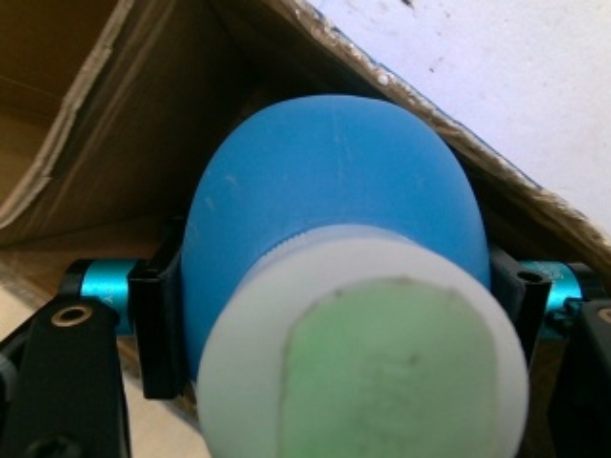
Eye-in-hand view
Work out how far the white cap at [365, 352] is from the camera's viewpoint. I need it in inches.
Around 2.2 in.

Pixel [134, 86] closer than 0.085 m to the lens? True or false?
False.

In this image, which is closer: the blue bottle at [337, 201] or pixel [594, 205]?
The blue bottle at [337, 201].

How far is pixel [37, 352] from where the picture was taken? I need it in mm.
Around 61 mm.

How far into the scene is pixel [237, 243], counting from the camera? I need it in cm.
Around 7.8 cm.

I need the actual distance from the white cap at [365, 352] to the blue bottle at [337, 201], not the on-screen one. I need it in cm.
Around 3.0 cm.

